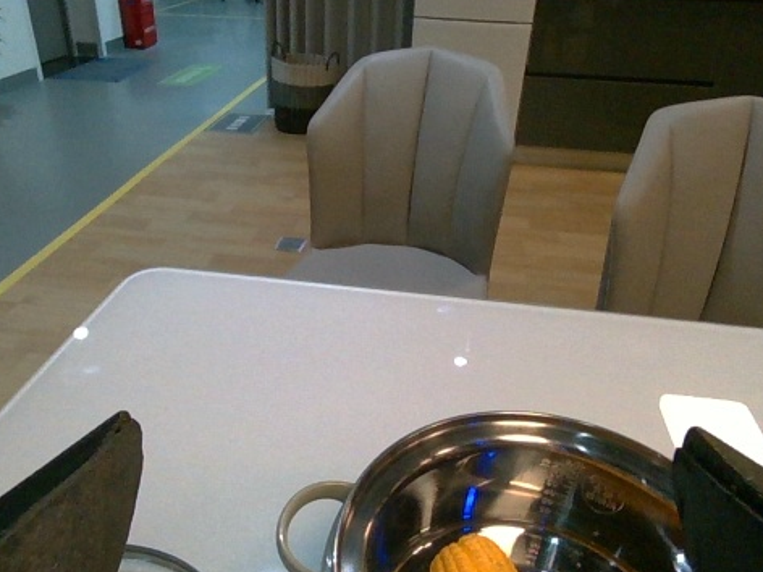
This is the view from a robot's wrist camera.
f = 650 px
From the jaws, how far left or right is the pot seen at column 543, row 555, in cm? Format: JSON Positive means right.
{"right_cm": 12.0}
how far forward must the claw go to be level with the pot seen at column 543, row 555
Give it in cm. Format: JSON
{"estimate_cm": 20.4}
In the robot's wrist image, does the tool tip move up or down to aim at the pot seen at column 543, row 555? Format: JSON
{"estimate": "down"}
